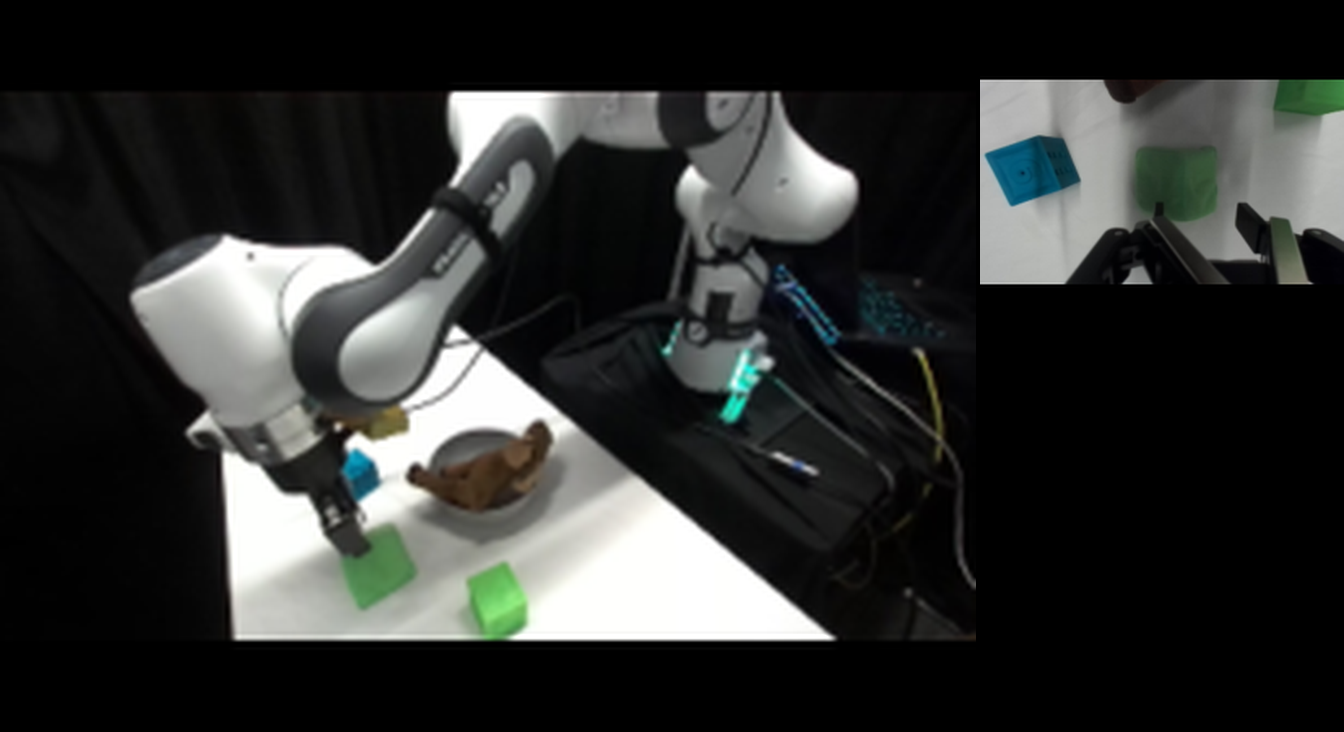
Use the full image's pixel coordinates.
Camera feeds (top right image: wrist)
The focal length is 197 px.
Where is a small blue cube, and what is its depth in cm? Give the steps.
Location: (1031, 168)
Edge pixels: (1023, 141), (1041, 195)
Apparent size = sqrt((1041 - 1023)^2 + (195 - 141)^2) = 57 px
Actual size: about 5.5 cm
Distance from the camera = focal length * actual size / apparent size = 197 * 5.5 / 57 = 19.0 cm
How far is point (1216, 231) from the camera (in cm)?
26.8
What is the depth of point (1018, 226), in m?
0.256
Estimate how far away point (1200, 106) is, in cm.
23.8
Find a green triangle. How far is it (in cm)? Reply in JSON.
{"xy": [1177, 181], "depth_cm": 21.3}
